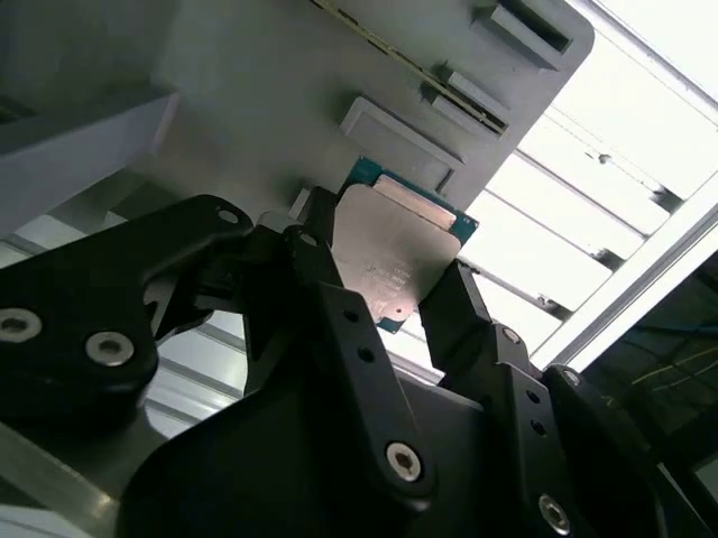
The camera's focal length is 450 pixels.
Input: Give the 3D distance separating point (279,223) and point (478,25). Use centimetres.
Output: approx 12.8 centimetres
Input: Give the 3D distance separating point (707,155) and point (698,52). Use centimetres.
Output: approx 5.0 centimetres
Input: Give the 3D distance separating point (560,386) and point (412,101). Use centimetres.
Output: approx 13.8 centimetres
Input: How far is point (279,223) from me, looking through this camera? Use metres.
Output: Close to 0.123 metres.
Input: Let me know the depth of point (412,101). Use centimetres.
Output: About 19.7 centimetres from the camera.
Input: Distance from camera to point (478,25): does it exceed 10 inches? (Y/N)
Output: N
